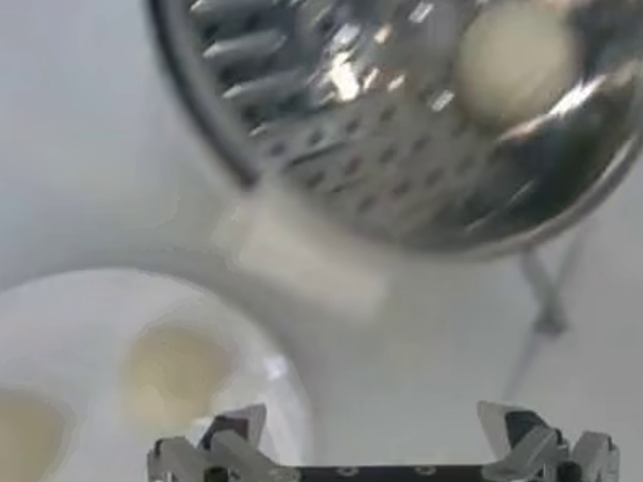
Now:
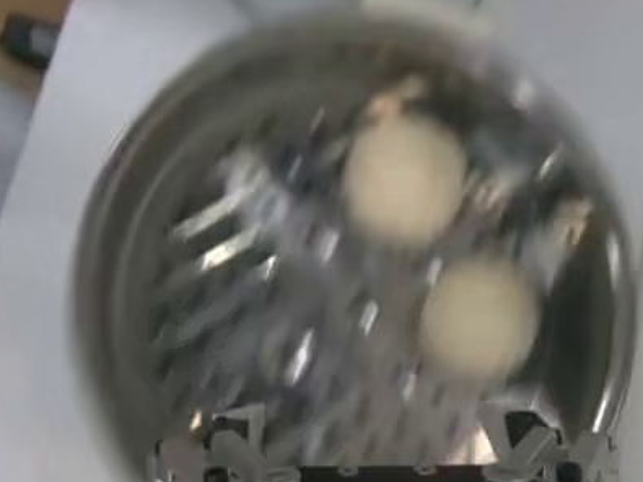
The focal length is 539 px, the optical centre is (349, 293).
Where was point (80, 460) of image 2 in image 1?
[37, 150]
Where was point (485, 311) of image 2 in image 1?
[540, 35]
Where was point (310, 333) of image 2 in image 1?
[353, 20]
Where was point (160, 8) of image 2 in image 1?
out of view
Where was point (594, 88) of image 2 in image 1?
out of view
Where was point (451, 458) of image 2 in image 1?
[458, 197]
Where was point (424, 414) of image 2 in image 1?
[443, 145]
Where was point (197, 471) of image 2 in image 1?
on the gripper
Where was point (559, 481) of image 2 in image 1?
on the gripper
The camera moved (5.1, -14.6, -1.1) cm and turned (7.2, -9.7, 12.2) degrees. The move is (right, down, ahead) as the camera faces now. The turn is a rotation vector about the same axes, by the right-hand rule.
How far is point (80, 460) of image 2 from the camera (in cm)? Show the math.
In image 1: (37, 150)
Lens distortion: small
Without the rotation = (37, 150) rotated by (-7.2, 9.7, -12.2) degrees = (139, 281)
Parallax in y = 281 - 460 = -179 px
Pixels from centre = 281 - 293 = -12 px
Depth = (focal length * move down - pixels from centre * move ahead) / parallax = (539 * (-14.6) - (-12) * (-1.1)) / (-179) = (-7869.4 - 13.2) / (-179) = -7882.6 / (-179) = 44.0 cm
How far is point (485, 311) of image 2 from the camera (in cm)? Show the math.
In image 1: (540, 35)
Lens distortion: small
Without the rotation = (540, 35) rotated by (-7.2, 9.7, -12.2) degrees = (581, 56)
Parallax in y = 56 - 311 = -255 px
Pixels from centre = 56 - 293 = -237 px
Depth = (focal length * move down - pixels from centre * move ahead) / parallax = (539 * (-14.6) - (-237) * (-1.1)) / (-255) = (-7869.4 - 260.7) / (-255) = -8130.1 / (-255) = 31.9 cm
